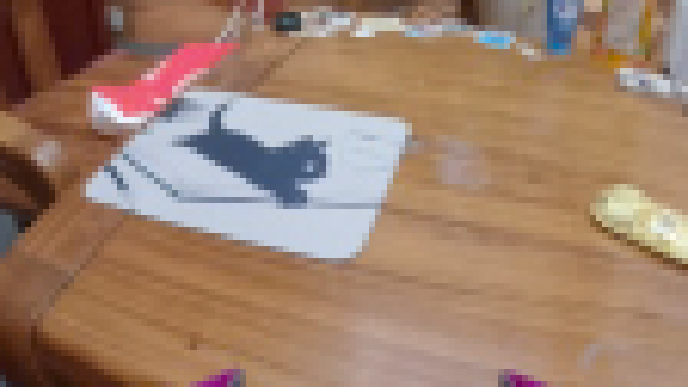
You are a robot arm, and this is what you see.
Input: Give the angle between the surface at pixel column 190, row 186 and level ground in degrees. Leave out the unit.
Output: 1
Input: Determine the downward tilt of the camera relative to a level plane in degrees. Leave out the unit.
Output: 38
